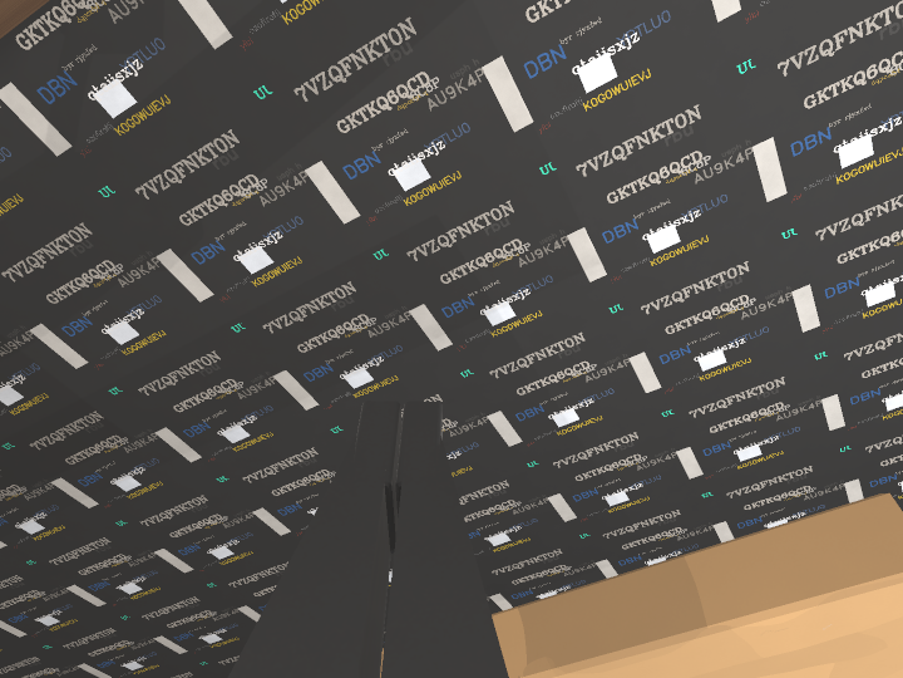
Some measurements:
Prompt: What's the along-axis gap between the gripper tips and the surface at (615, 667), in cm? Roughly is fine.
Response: Around 2 cm to go.

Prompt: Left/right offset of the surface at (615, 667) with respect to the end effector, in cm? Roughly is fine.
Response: It's 7 cm right.

